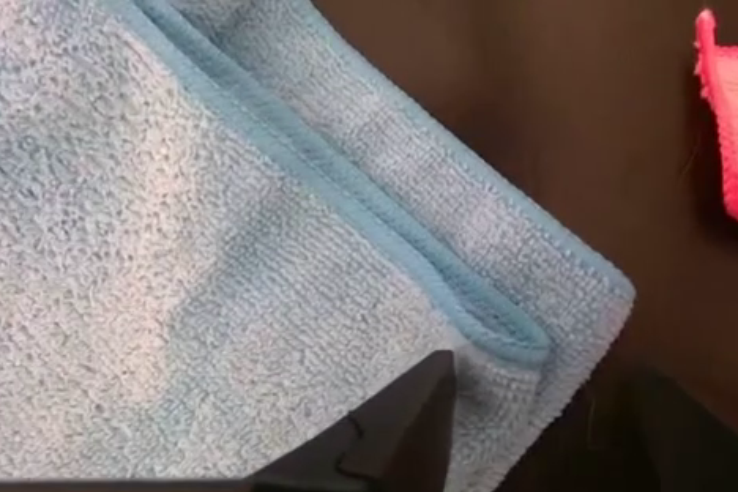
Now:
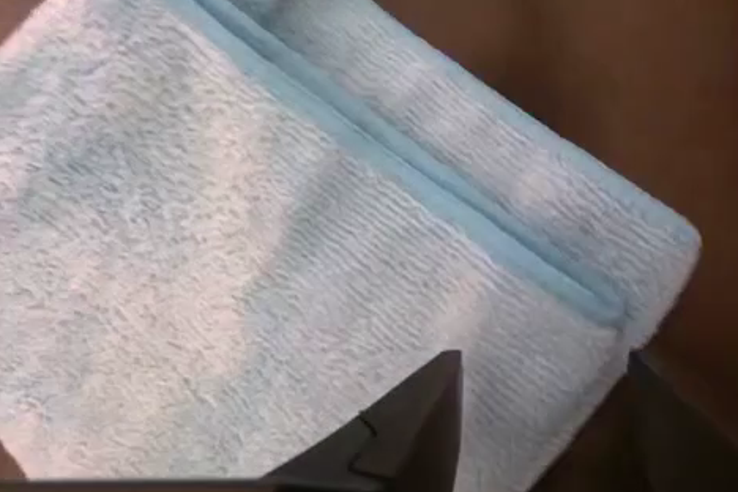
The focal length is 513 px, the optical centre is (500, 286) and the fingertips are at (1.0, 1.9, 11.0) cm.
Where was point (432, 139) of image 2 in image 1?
[384, 173]
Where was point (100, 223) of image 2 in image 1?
[11, 230]
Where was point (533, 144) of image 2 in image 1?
[482, 187]
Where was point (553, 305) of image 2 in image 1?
[488, 347]
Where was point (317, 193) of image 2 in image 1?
[256, 218]
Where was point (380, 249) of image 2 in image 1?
[320, 282]
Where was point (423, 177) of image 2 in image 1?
[368, 211]
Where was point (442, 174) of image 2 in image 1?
[389, 209]
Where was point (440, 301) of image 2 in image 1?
[378, 338]
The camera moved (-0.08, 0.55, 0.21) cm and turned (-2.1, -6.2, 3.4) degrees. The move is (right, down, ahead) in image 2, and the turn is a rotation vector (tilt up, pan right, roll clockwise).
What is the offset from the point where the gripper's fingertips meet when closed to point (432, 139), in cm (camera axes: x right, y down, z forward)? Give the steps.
In image 1: (384, 173)
Lens distortion: small
With the camera's turn undone = (384, 173) rotated by (2.1, 6.2, -3.4) degrees = (433, 161)
Disparity in y = 161 - 139 = 22 px
Pixels from centre = 161 - 286 = -125 px
Depth = (focal length × move down - pixels from centre × move ahead) / disparity = (513 × 0.55 - (-125) × 0.21) / 22 = (282.15 - (-26.25)) / 22 = 308.4 / 22 = 14.0 cm
Right of the camera = (x - centre x) × depth / focal length = (432 - 500) × 14.0 / 513 = -1.9 cm
Down from the camera = (y - centre y) × depth / focal length = (139 - 286) × 14.0 / 513 = -4.0 cm
From the fingertips = (right, down, depth) - fingertips = (-1.9, -4.0, 14.0) - (1.0, 1.9, 11.0) = (-2.9, -5.9, 3.0) cm
Between the fingers? no
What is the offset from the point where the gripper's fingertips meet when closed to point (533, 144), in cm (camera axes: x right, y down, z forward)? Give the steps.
In image 1: (482, 187)
Lens distortion: small
With the camera's turn undone = (482, 187) rotated by (2.1, 6.2, -3.4) degrees = (531, 167)
Disparity in y = 167 - 144 = 23 px
Pixels from centre = 167 - 286 = -119 px
Depth = (focal length × move down - pixels from centre × move ahead) / disparity = (513 × 0.55 - (-119) × 0.21) / 23 = (282.15 - (-24.99)) / 23 = 307.14 / 23 = 13.4 cm
Right of the camera = (x - centre x) × depth / focal length = (533 - 500) × 13.4 / 513 = 0.9 cm
Down from the camera = (y - centre y) × depth / focal length = (144 - 286) × 13.4 / 513 = -3.7 cm
From the fingertips = (right, down, depth) - fingertips = (0.9, -3.7, 13.4) - (1.0, 1.9, 11.0) = (-0.1, -5.6, 2.4) cm
Between the fingers? no
